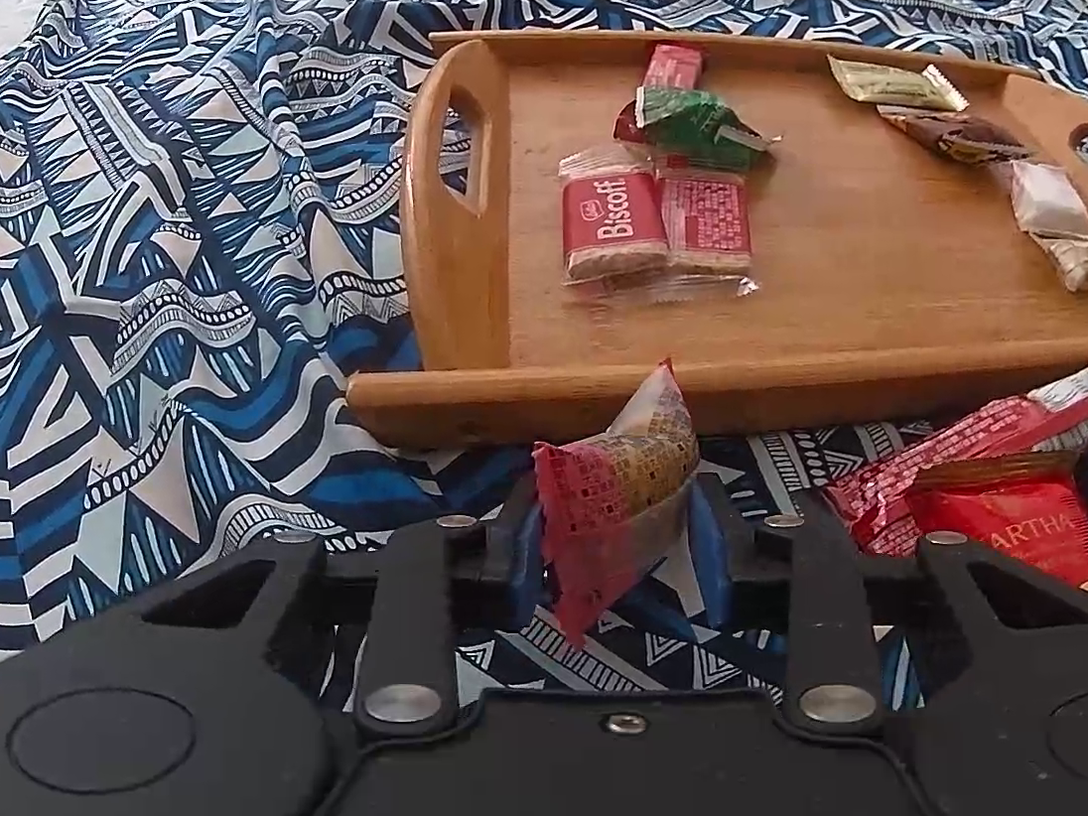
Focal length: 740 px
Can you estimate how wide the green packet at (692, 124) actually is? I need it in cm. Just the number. 2.8
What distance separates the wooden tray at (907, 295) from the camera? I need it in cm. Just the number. 25.8
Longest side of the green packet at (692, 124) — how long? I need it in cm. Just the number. 5.9
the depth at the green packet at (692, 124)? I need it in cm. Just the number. 29.0
